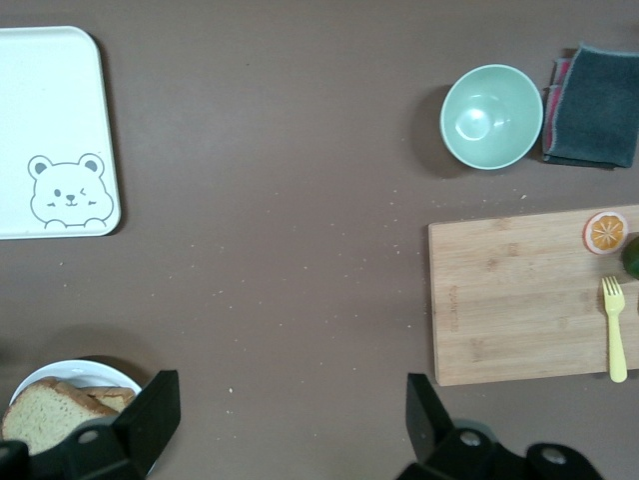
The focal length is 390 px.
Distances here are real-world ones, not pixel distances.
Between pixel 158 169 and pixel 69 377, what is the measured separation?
333mm

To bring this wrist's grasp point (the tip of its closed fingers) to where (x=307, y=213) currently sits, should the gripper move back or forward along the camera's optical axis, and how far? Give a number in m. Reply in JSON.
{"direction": "forward", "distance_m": 0.368}

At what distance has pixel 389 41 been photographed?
0.491 meters

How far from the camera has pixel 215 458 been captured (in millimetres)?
603

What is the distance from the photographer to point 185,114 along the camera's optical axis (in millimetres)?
511

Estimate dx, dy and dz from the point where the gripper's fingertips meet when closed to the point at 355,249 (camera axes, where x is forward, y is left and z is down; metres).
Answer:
(0.375, -0.058, -0.049)

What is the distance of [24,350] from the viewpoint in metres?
0.577

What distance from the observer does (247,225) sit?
0.536 meters

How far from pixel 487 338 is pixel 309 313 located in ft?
0.838

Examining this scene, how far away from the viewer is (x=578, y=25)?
48.4 centimetres

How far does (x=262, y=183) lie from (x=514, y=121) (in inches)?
13.09

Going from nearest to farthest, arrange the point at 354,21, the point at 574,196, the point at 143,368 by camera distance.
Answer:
the point at 354,21 → the point at 574,196 → the point at 143,368

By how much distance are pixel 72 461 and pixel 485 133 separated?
522 millimetres

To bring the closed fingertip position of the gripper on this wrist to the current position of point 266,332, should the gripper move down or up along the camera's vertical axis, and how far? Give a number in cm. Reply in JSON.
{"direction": "down", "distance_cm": 7.3}

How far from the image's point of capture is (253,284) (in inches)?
21.69

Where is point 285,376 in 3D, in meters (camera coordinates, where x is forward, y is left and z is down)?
(0.575, 0.055, 0.201)

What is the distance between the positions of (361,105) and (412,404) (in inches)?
17.26

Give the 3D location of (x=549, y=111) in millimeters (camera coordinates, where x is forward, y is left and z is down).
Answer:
(494, -294, -168)

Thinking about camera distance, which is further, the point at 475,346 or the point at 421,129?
the point at 475,346

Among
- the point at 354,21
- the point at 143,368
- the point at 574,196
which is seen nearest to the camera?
the point at 354,21

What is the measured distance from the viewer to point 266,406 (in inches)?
23.02

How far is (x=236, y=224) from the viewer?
53.6 cm

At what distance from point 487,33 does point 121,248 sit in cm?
57.0

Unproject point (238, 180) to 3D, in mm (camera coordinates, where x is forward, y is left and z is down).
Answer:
(526, 114, -83)

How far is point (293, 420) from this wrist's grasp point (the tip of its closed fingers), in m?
0.476

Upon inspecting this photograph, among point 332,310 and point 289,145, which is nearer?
point 289,145
